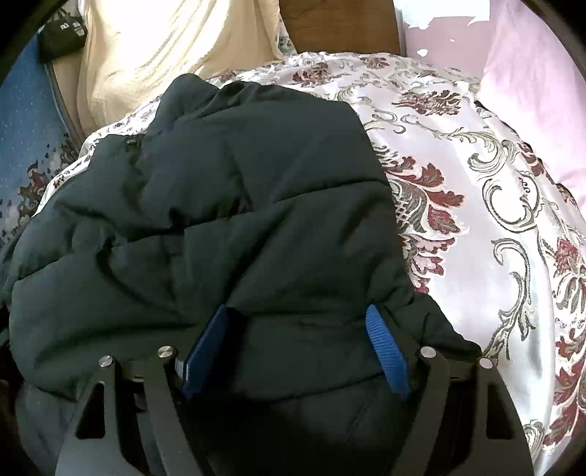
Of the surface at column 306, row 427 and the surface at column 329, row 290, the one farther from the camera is the surface at column 329, row 290.
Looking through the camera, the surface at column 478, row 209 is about 0.143 m away.
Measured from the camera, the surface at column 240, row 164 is 0.153 m away.
